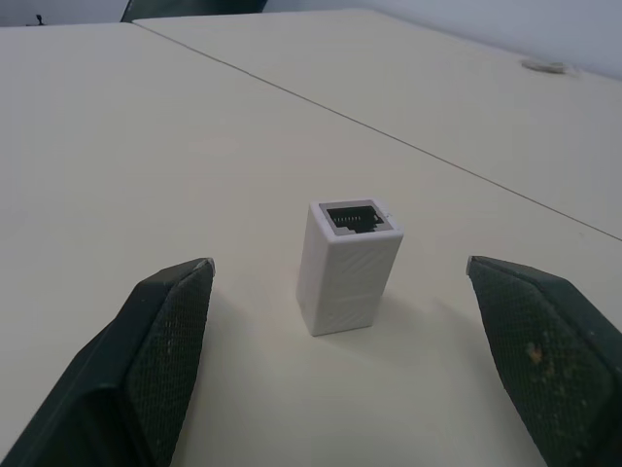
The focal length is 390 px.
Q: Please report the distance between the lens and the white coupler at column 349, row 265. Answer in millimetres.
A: 95 mm
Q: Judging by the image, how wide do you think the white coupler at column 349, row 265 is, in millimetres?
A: 24 mm
